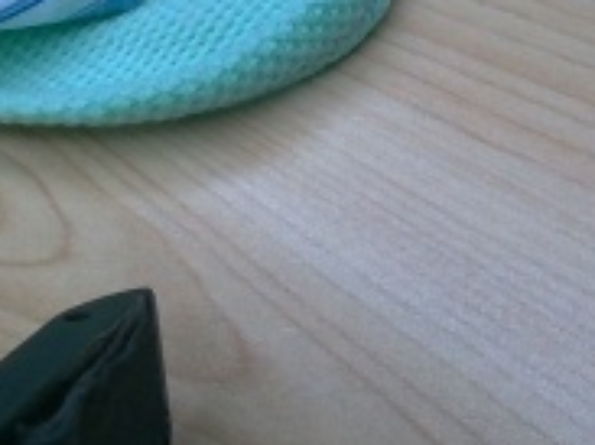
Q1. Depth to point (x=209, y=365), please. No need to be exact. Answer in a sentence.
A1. The camera is separated from point (x=209, y=365) by 11 centimetres.

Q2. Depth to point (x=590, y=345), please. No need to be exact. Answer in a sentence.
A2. The camera is separated from point (x=590, y=345) by 10 centimetres.

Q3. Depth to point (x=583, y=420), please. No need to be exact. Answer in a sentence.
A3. The camera is separated from point (x=583, y=420) by 9 centimetres.

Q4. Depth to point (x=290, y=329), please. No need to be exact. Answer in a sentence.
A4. The camera is separated from point (x=290, y=329) by 11 centimetres.

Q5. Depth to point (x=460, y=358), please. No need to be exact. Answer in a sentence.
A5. The camera is separated from point (x=460, y=358) by 10 centimetres.

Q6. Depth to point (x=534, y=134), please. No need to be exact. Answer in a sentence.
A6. The camera is separated from point (x=534, y=134) by 12 centimetres.

